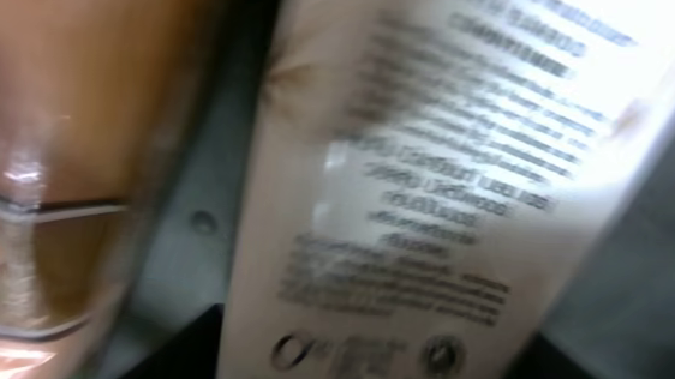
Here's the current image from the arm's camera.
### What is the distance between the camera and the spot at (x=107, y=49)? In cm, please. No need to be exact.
7cm

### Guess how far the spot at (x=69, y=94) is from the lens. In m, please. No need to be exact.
0.07m

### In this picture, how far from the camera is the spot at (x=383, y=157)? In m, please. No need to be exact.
0.05m

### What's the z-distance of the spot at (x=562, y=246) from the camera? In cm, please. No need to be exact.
6cm

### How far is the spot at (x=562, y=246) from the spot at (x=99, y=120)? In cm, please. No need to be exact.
9cm

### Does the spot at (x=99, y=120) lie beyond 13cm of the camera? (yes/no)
no

